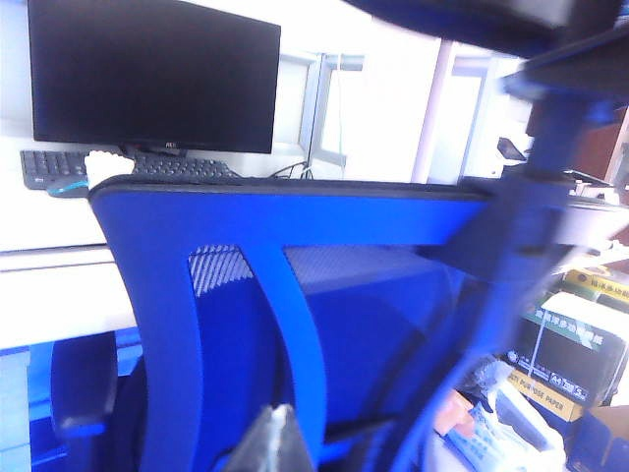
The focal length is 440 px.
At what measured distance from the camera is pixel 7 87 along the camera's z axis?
0.969 meters

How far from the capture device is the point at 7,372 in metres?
0.708

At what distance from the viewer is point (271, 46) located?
3.924 feet

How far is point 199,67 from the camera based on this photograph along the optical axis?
3.643 feet

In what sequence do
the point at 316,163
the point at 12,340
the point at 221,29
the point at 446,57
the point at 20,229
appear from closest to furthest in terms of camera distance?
1. the point at 12,340
2. the point at 20,229
3. the point at 446,57
4. the point at 221,29
5. the point at 316,163

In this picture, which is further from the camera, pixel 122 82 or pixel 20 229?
pixel 122 82

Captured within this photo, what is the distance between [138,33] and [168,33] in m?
0.069

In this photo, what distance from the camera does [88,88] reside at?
3.256 ft

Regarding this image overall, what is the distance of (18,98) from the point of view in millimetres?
987

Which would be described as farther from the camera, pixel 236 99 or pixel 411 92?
pixel 236 99

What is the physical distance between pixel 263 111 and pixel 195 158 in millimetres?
233

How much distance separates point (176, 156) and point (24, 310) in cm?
67.9

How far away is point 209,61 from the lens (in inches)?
44.06

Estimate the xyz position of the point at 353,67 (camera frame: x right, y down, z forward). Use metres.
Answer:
(0.094, -0.527, 1.387)

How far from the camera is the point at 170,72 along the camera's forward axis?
42.37 inches

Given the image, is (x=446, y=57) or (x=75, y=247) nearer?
(x=75, y=247)

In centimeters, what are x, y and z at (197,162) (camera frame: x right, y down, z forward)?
(-33.1, -19.6, 117.5)

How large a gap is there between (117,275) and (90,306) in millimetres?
103

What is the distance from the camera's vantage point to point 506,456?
1.322m

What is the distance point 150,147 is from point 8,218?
463 millimetres

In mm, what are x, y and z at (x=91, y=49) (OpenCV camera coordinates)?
(-498, -405, 967)

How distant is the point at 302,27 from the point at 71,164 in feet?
2.504

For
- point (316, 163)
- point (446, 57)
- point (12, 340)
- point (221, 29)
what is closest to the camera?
point (12, 340)
